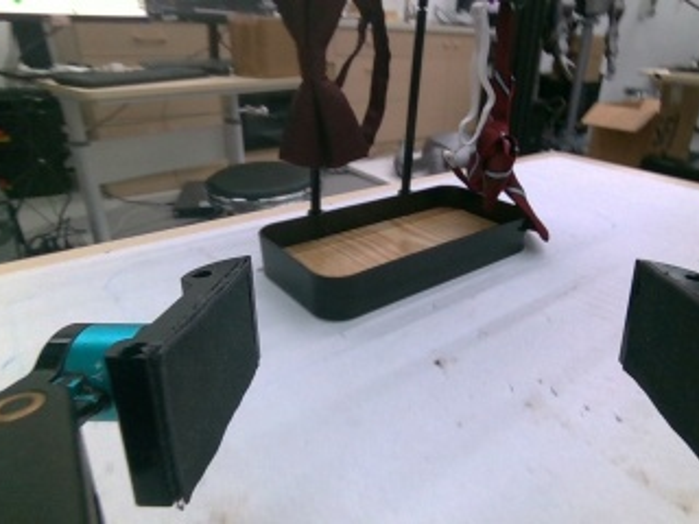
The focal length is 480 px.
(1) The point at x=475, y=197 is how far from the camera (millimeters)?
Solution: About 415 mm
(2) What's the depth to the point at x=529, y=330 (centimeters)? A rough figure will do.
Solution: About 27 cm
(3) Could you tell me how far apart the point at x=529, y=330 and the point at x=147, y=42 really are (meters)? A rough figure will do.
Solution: About 2.43 m
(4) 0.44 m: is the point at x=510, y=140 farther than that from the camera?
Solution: No
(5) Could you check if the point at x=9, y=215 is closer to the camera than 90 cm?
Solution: No
